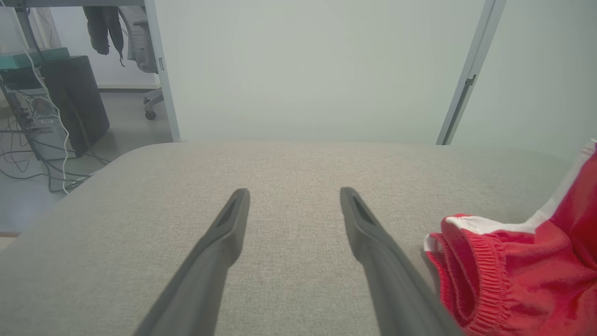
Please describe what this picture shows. The picture shows two dark gripper fingers extended over a beige tabletop with a red and white fabric item at the right, with pale panels behind the table and cables, equipment and hanging clothing visible in the left background.
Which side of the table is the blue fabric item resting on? The fabric item on the table is red and white rather than blue, and it rests on the right side.
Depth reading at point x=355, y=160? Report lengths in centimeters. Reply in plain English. Roughly 43.7 centimeters from the viewpoint.
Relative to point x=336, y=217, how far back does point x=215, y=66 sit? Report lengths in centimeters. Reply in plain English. Point x=215, y=66 is farther by 42.8 centimeters.
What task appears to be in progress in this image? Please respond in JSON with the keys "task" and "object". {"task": "handling or manipulating a garment on a table", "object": "red and white fabric item"}
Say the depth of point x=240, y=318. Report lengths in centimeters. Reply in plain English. Its depth is about 19.2 centimeters.
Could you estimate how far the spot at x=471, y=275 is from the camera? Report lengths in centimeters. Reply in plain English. 19.3 centimeters.
